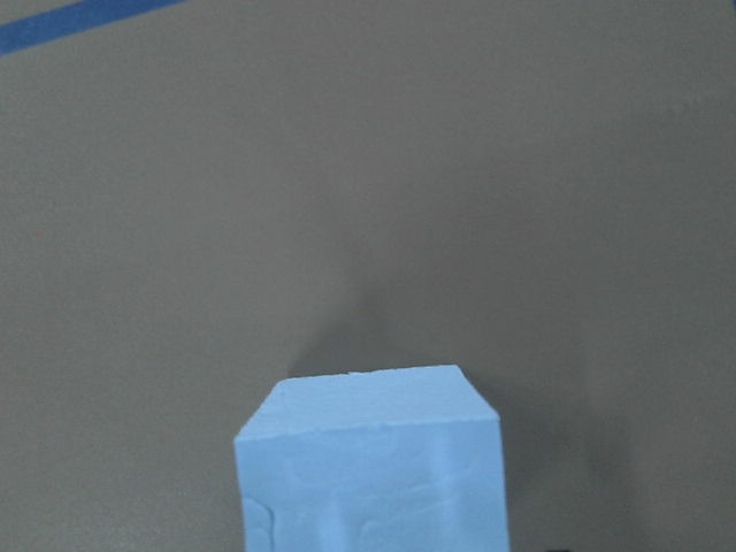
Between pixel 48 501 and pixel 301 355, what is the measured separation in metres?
0.10

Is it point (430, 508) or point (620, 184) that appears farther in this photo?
point (620, 184)

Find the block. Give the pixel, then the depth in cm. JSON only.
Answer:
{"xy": [374, 461], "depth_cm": 12.0}

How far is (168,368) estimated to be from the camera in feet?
0.59

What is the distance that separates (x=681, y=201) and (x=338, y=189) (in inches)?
4.43

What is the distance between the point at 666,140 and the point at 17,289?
222 mm

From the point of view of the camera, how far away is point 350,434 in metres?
0.12

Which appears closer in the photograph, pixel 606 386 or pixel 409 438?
pixel 409 438

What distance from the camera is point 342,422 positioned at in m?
0.12

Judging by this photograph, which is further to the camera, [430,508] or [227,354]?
[227,354]

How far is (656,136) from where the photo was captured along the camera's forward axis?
17.4cm

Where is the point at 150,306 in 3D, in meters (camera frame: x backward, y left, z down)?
(-0.180, 0.073, 0.010)

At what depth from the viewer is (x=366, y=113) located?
0.18 m

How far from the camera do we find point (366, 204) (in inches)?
7.00

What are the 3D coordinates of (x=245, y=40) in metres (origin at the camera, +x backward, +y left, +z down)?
(-0.176, 0.040, -0.078)

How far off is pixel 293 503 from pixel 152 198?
0.11 m

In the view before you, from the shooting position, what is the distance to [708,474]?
0.581ft

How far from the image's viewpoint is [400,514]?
0.12 meters
